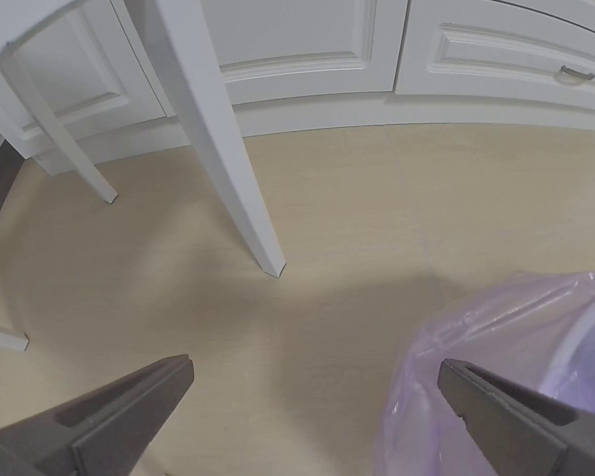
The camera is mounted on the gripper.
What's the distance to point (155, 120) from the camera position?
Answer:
I'd estimate 450 millimetres.
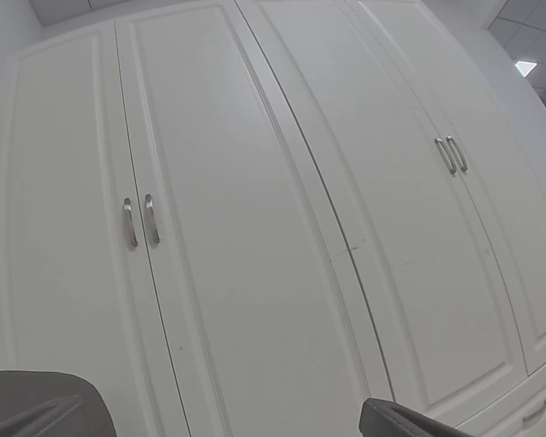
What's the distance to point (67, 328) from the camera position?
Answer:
I'd estimate 481 millimetres.
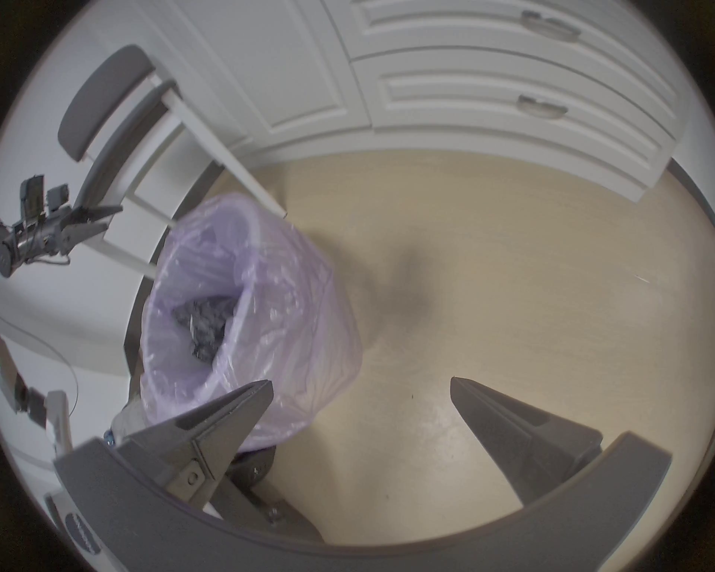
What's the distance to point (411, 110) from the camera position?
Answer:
I'd estimate 343 millimetres.
